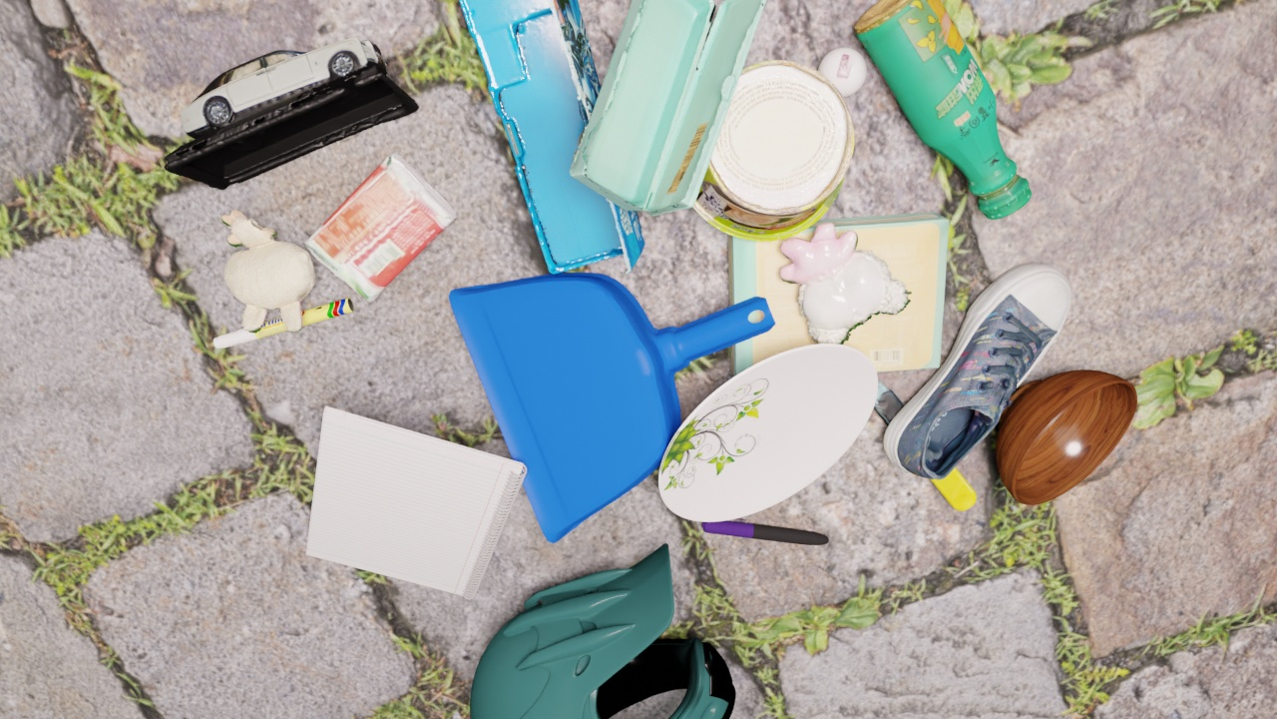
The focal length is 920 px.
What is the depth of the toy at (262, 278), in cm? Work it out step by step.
Opposite edges: (246, 216), (246, 330)
Real size parallel to the image plane ≈ 10.0 cm
Apparent size = 330 - 216 = 114 px
Depth = focal length · real size / apparent size = 920 · 10.0 / 114 = 80.7 cm
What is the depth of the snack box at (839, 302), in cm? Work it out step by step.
Opposite edges: (731, 293), (944, 293)
Real size parallel to the image plane ≈ 19.6 cm
Apparent size = 944 - 731 = 213 px
Depth = focal length · real size / apparent size = 920 · 19.6 / 213 = 84.7 cm
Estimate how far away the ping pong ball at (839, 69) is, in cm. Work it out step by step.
Opposite edges: (828, 52), (862, 86)
Real size parallel to the image plane ≈ 4.1 cm
Apparent size = √((862 - 828)² + (86 - 52)²) = 48 px
Depth = focal length · real size / apparent size = 920 · 4.1 / 48 = 78.6 cm
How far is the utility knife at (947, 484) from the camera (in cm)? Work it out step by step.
Opposite edges: (877, 395), (970, 507)
Real size parallel to the image plane ≈ 14.6 cm
Apparent size = √((970 - 877)² + (507 - 395)²) = 146 px
Depth = focal length · real size / apparent size = 920 · 14.6 / 146 = 92.0 cm
